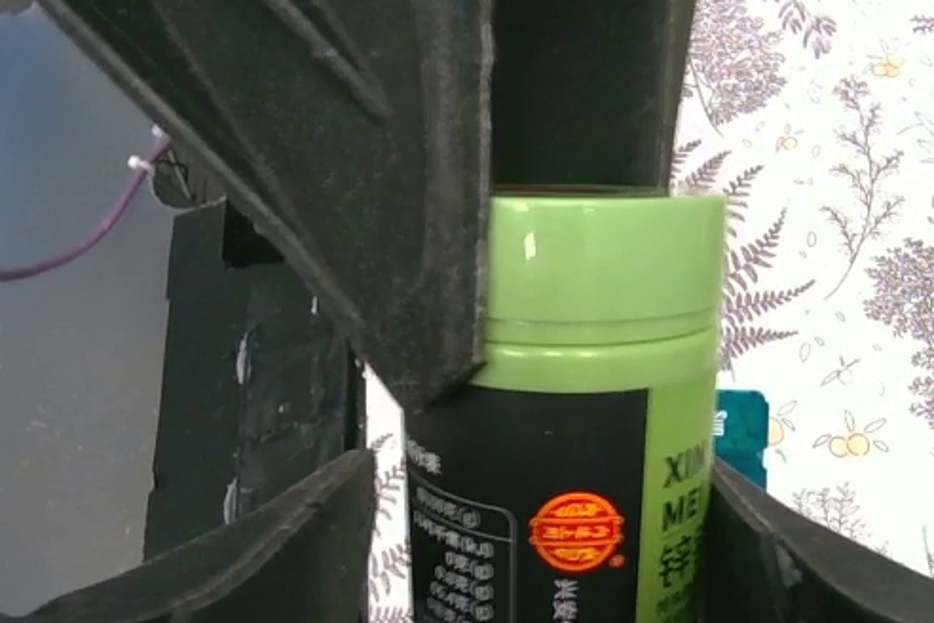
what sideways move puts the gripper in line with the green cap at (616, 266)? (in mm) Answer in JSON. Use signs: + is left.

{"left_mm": -11}

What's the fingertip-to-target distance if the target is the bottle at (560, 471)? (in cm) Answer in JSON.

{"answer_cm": 5.3}

